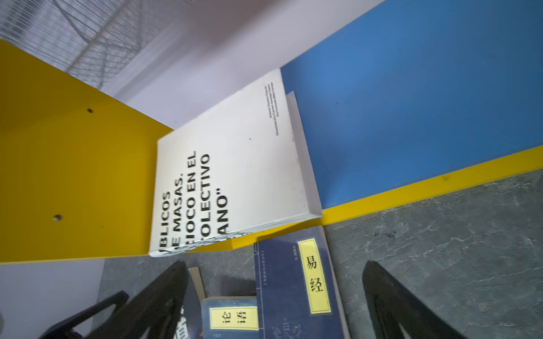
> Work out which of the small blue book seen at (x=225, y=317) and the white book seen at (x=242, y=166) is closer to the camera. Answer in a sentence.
It's the white book.
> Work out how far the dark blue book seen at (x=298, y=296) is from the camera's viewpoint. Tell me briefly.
Estimated at 29 cm.
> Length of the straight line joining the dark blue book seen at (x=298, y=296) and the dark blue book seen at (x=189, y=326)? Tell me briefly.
About 25 cm apart.
